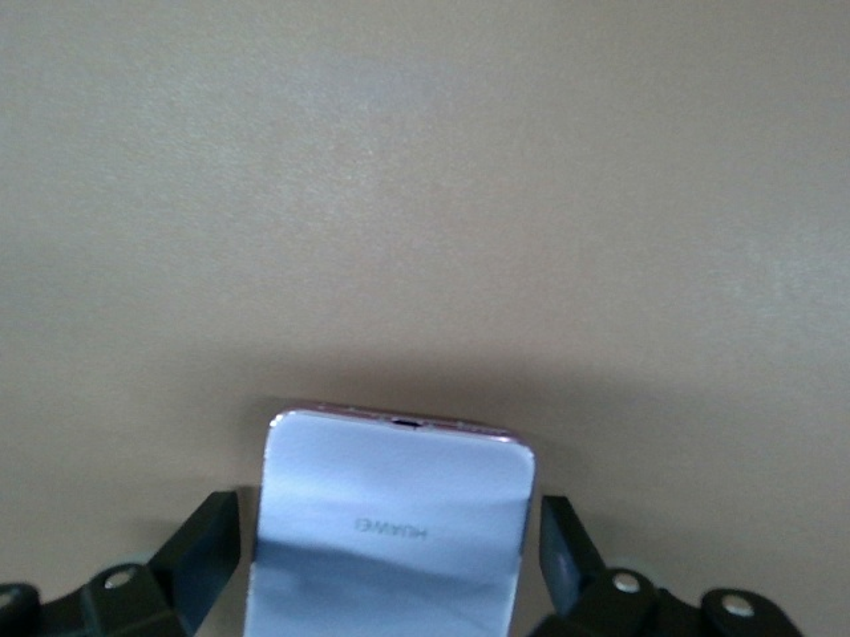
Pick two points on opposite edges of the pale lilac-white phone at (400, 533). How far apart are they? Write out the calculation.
Real span: about 7.2 cm
Edges: (259, 516), (521, 548)
Apparent span = sqrt((521 - 259)^2 + (548 - 516)^2) = 264 px
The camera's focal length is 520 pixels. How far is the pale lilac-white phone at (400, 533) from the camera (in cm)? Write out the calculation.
Distance from the camera = focal length * real span / apparent span = 520 * 7.2 / 264 = 14.2 cm
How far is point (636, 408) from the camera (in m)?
0.16
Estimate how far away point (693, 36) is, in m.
0.16
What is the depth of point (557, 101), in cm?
15.6
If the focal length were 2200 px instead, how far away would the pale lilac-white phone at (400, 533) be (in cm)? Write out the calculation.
Distance from the camera = focal length * real span / apparent span = 2200 * 7.2 / 264 = 60.0 cm
